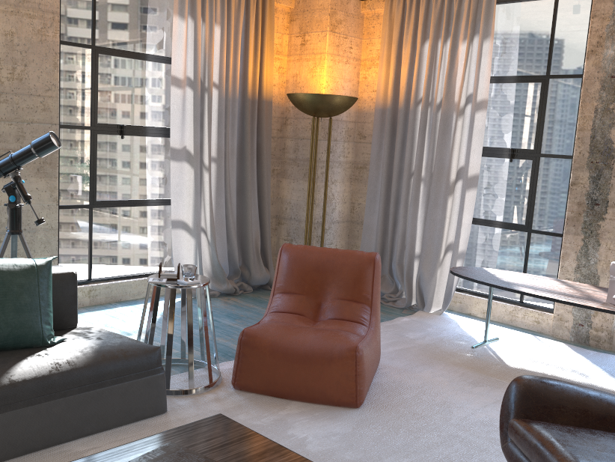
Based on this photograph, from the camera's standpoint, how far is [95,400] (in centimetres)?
309

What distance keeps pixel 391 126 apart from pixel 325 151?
684 mm

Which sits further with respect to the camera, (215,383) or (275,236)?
(275,236)

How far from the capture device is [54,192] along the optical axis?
5.01 m

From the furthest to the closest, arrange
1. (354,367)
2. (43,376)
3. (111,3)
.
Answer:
1. (111,3)
2. (354,367)
3. (43,376)

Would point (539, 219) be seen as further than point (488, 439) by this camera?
Yes

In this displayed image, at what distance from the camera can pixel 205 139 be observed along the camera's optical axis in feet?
18.8

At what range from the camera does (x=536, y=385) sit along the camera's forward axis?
8.81ft

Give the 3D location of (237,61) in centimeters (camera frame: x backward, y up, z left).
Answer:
(-595, 151, 63)

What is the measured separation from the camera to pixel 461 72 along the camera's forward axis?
5.67m

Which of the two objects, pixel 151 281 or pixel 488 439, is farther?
pixel 151 281

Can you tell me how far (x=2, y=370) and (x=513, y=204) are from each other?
4.25 m

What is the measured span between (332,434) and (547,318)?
284 cm

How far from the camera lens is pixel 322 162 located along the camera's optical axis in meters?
6.41

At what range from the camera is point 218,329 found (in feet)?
16.3

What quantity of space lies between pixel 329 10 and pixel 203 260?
2589mm

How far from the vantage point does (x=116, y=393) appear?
3.17 m

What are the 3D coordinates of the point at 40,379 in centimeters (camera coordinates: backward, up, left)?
(-290, -66, 119)

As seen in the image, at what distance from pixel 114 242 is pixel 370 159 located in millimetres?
2512

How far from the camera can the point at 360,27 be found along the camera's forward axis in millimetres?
6532

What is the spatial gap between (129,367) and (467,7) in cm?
412

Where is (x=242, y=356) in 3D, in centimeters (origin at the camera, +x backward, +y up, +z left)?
(-375, -71, 37)

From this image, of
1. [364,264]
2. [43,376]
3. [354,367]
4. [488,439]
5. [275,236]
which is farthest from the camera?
[275,236]
